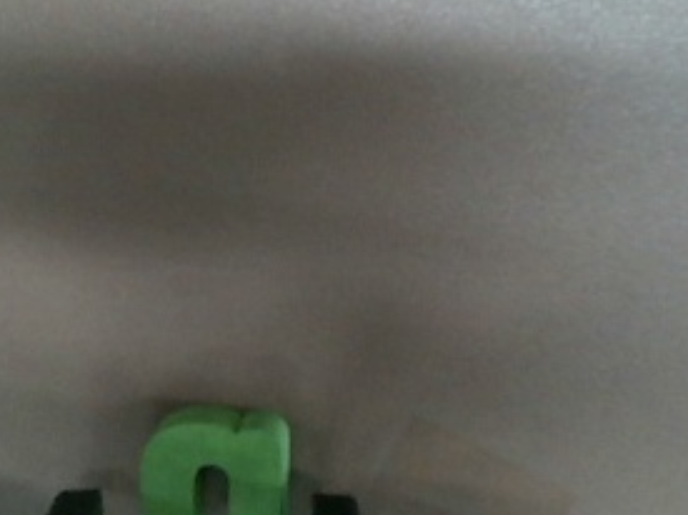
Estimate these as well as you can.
Prompt: Estimate how far from the lens the surface at (356, 378) is. Use mm. Digits only.
Response: 159

Prompt: depth of the surface at (226, 66)
Use mm. Digits only.
Response: 148

Prompt: What's the distance between the surface at (501, 263) and the surface at (293, 58)? Use mm. Digits only.
Response: 45

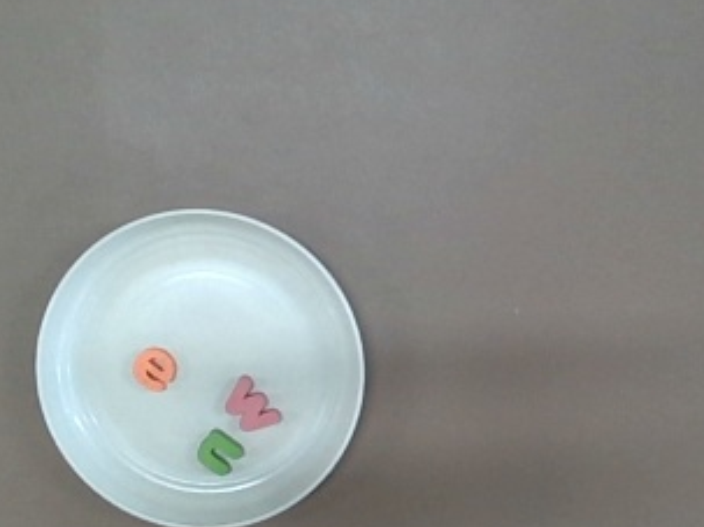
Prompt: Estimate how far from the lens the surface at (149, 91) is. Use mm. Digits only.
Response: 551

Prompt: depth of the surface at (221, 335)
Use mm. Digits only.
Response: 559

Prompt: What's the distance between the surface at (135, 521) and the surface at (149, 91)? Use mm. Digits only.
Response: 271

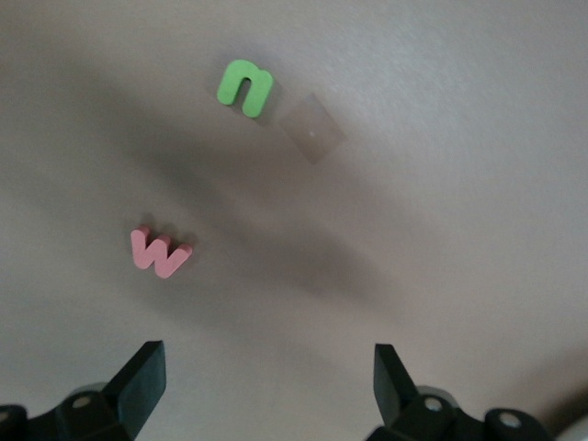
Prompt: Estimate how far from the lens the surface at (401, 32) is. Use mm. Digits only.
Response: 173

Prompt: depth of the surface at (361, 57)
Use mm. Digits only.
Response: 178

Prompt: What's the distance between the surface at (361, 57) and the surface at (362, 163)? Use mm. Digits only.
Response: 54

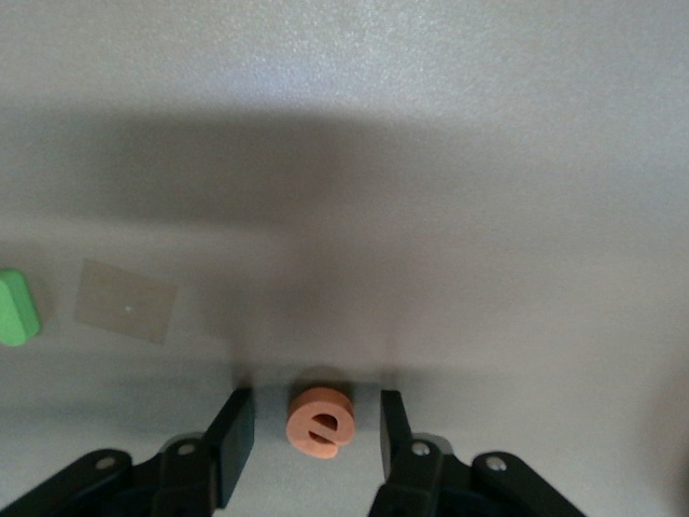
Prompt: Estimate how far from the lens the surface at (522, 137) is. Use mm. Digits only.
Response: 130

Prompt: depth of the surface at (333, 481)
Use mm. Digits only.
Response: 171

Prompt: What's the distance between the surface at (640, 121) and the surface at (280, 119)? Use mm. Digits only.
Response: 113

